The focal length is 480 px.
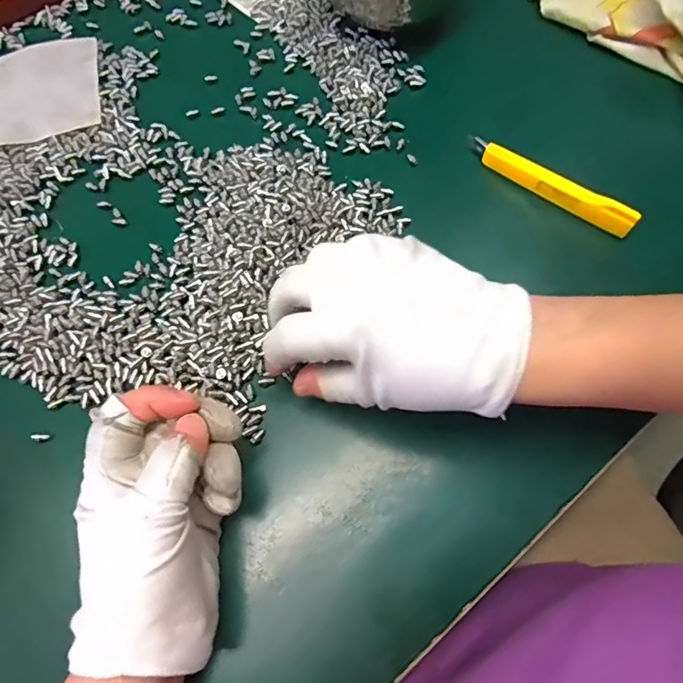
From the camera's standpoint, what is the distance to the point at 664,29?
1.228ft

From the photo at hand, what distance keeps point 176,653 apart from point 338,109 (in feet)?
1.199

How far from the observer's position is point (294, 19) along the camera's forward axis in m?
0.415

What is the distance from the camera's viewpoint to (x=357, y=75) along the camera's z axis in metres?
0.391

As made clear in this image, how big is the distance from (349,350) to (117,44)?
379mm

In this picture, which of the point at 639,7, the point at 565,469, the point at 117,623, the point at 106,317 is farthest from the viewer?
the point at 639,7

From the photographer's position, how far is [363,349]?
216 mm

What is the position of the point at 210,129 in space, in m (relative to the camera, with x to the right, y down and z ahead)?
(-0.103, -0.167, 0.378)

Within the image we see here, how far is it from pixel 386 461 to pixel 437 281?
113mm

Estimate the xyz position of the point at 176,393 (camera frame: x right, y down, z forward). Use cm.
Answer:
(-8.0, 2.5, 23.4)

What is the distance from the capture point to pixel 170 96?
39.0 centimetres

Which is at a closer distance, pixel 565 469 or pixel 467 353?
pixel 467 353

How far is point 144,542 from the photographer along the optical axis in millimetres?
196

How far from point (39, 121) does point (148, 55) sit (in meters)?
0.105

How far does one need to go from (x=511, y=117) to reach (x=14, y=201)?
18.36 inches

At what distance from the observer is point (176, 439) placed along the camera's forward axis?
21.8 cm

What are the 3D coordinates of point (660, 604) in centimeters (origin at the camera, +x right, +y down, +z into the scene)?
(16.0, 13.2, 24.1)

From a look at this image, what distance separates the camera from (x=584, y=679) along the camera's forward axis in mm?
225

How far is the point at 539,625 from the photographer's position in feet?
0.891

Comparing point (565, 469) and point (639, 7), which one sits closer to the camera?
point (565, 469)

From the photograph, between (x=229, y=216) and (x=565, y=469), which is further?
(x=229, y=216)

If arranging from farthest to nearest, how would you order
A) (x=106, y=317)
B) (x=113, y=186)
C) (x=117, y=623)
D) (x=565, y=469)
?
(x=113, y=186)
(x=106, y=317)
(x=565, y=469)
(x=117, y=623)

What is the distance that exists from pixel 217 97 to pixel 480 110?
0.953ft
